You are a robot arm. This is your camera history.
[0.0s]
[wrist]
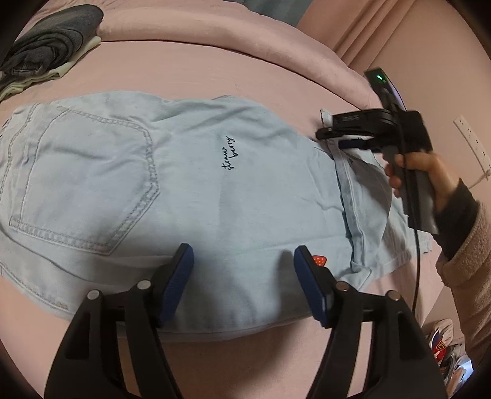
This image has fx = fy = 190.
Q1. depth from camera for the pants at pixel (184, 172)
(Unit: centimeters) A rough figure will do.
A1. 13 cm

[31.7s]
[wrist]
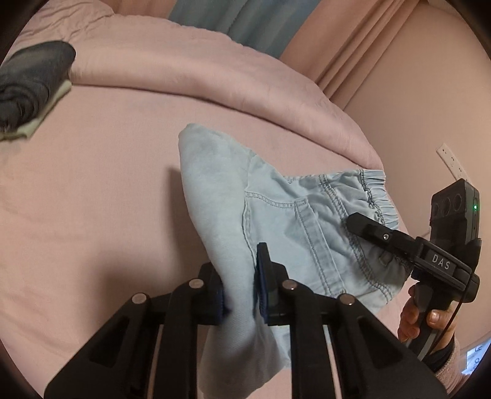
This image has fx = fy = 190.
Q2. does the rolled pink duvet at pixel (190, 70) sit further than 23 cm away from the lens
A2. yes

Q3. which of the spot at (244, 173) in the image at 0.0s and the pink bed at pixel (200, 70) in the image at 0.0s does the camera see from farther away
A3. the pink bed at pixel (200, 70) in the image at 0.0s

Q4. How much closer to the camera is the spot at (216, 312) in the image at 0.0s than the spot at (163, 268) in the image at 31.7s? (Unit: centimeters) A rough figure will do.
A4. 6 cm

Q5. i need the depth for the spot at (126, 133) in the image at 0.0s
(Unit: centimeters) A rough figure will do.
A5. 12 cm

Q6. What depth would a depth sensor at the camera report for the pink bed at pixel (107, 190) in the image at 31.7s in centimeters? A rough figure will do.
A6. 16 cm

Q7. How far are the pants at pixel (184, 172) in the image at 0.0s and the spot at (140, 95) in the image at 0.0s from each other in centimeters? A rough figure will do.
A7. 11 cm

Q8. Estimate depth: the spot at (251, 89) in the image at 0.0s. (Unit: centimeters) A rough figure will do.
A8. 23 cm

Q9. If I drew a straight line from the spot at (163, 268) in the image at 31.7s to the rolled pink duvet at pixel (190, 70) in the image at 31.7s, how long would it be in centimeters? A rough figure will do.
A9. 35 cm

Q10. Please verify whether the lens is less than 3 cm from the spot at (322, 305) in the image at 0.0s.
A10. no

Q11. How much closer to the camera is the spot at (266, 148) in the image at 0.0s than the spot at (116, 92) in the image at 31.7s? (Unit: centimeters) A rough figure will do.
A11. 9 cm

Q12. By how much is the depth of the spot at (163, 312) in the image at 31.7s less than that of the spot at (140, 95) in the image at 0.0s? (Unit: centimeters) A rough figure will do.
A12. 8 cm

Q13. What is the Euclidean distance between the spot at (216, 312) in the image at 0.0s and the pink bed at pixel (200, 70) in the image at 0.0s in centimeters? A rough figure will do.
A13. 28 cm

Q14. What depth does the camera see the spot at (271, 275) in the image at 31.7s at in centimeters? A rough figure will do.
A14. 8 cm

